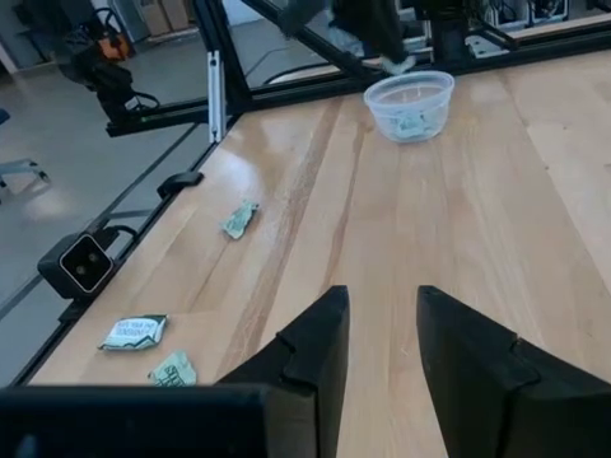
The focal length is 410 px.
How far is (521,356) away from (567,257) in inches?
10.45

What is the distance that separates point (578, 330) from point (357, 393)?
0.140 metres

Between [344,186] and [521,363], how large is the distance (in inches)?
15.11

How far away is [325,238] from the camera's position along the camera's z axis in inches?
14.82

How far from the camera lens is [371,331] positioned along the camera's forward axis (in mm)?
278

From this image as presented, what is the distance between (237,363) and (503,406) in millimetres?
252

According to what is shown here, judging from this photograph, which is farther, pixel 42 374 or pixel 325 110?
pixel 325 110

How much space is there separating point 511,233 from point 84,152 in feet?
13.331

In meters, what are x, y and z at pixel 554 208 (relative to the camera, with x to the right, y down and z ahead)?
(0.207, -0.018, 0.325)

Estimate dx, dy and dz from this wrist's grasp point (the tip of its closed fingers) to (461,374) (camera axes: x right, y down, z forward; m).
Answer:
(0.009, 0.008, -0.034)

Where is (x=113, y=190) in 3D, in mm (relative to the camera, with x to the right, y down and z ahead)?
(-1288, -262, 2900)

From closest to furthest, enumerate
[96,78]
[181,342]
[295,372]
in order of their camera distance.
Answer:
[295,372] → [181,342] → [96,78]

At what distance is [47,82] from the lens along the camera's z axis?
17.496ft

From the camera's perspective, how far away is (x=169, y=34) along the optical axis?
5392 millimetres

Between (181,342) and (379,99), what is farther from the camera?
(379,99)

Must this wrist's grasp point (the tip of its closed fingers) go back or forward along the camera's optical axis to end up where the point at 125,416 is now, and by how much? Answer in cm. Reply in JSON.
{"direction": "back", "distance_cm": 7.1}

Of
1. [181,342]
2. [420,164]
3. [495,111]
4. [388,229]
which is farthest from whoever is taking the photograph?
[495,111]

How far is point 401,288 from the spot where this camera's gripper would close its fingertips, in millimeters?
203

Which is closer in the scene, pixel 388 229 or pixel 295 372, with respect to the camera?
pixel 295 372

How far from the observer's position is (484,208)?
13.78 inches

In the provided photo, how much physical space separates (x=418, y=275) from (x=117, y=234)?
0.319 metres

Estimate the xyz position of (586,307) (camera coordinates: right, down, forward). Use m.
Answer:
(0.178, 0.050, 0.245)

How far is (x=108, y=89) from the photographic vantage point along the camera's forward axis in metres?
0.728

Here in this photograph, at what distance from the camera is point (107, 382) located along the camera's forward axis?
309 millimetres

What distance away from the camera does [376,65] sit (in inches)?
25.48

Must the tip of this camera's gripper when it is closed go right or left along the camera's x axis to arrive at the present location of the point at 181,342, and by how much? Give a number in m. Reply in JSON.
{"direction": "left", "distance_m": 0.113}

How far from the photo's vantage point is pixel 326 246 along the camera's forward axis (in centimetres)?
36.7
